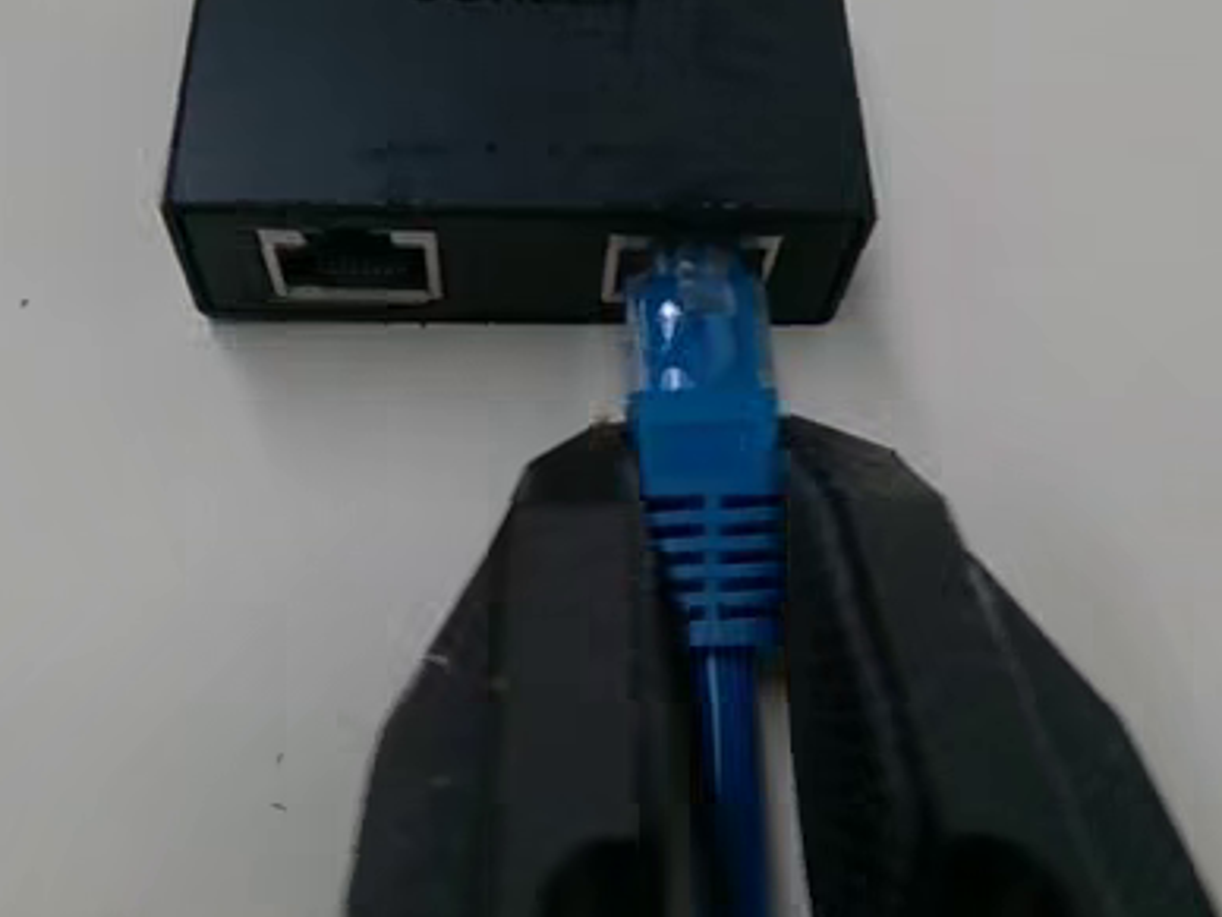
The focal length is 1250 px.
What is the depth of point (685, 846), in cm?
8.3
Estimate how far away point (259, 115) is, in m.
0.102
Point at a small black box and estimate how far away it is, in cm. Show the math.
Position in the image: (518, 33)
Edges: (182, 61), (856, 69)
Span in pixels = √((856 − 182)² + (69 − 61)²) = 674 px
Actual span ≈ 5.8 cm
Distance from the camera = focal length × actual span ÷ span in pixels = 1250 × 5.8 ÷ 674 = 10.8 cm
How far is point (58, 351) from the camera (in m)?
0.110
